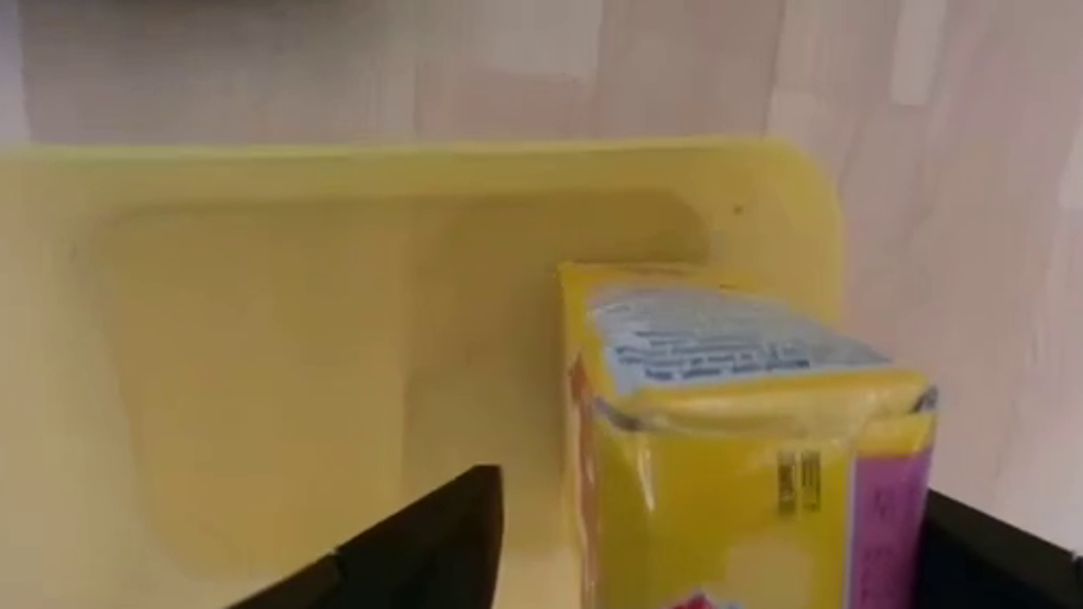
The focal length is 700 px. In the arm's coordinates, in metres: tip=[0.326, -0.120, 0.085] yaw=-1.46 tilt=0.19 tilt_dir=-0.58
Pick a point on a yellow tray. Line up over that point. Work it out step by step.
Yellow tray: pixel (250, 321)
Going straight down, the gripper lands at: (686, 498)
Offset right in the picture ≈ -0.101 m
Offset up in the picture ≈ 0.016 m
Picture right, in the arm's axes = (cos(yaw), sin(yaw)) = (cos(-1.46), sin(-1.46)) = (0.111, -0.994)
Picture up, in the arm's axes = (-sin(yaw), cos(yaw)) = (0.994, 0.111)
Move = offset right * picture right + offset up * picture up = -0.101 * (0.111, -0.994) + 0.016 * (0.994, 0.111) = (0.005, 0.102) m
Goal = tip + move = (0.326, -0.120) + (0.005, 0.102) = (0.331, -0.018) m
Length of the move = sqrt(0.005^2 + 0.102^2) = 0.102 m
Lined up already (within 0.02 m)? 0.102 >= 0.02, so no
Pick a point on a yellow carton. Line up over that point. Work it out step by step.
Yellow carton: pixel (748, 428)
Going straight down, the gripper lands at: (686, 498)
Offset right in the picture ≈ 0.000 m
Offset up in the picture ≈ 0.019 m
Picture right, in the arm's axes = (cos(yaw), sin(yaw)) = (cos(-1.46), sin(-1.46)) = (0.111, -0.994)
Picture up, in the arm's axes = (-sin(yaw), cos(yaw)) = (0.994, 0.111)
Move = offset right * picture right + offset up * picture up = 0.000 * (0.111, -0.994) + 0.019 * (0.994, 0.111) = (0.019, 0.002) m
Goal = tip + move = (0.326, -0.120) + (0.019, 0.002) = (0.345, -0.118) m
Length of the move = sqrt(0.019^2 + 0.002^2) = 0.019 m
Lined up already (within 0.02 m)? 0.019 < 0.02, so yes
